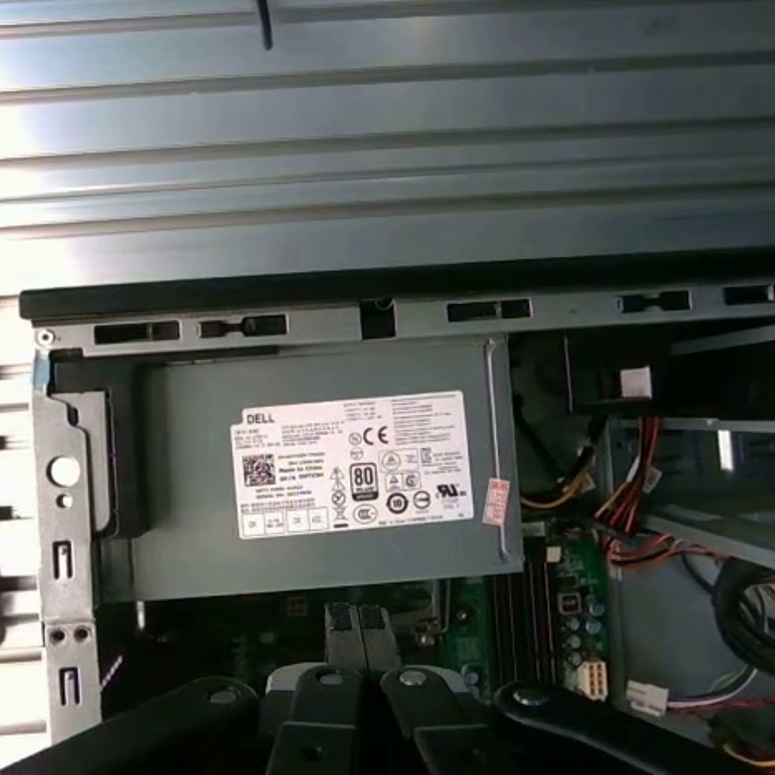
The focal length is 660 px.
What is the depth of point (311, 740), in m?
0.09
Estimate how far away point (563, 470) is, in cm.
36.7
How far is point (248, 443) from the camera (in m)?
0.21
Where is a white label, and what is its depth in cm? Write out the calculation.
Location: (359, 463)
Endpoints: (234, 475), (467, 455)
Size in pixels = sqrt((467 - 234)^2 + (475 - 455)^2) = 234 px
Physical size ≈ 7.7 cm
Distance from the camera = focal length * physical size / size in pixels = 660 * 7.7 / 234 = 21.7 cm
